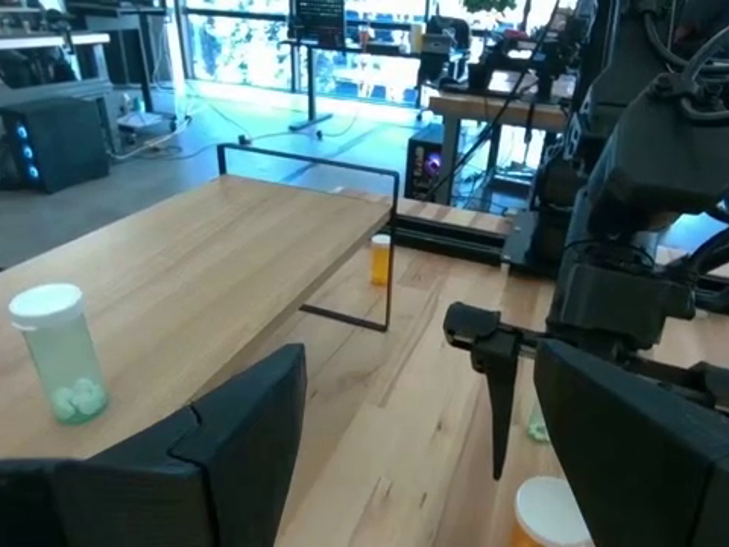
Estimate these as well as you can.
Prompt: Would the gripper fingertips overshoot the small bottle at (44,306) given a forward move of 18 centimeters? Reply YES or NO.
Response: YES

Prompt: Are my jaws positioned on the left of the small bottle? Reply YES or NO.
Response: NO

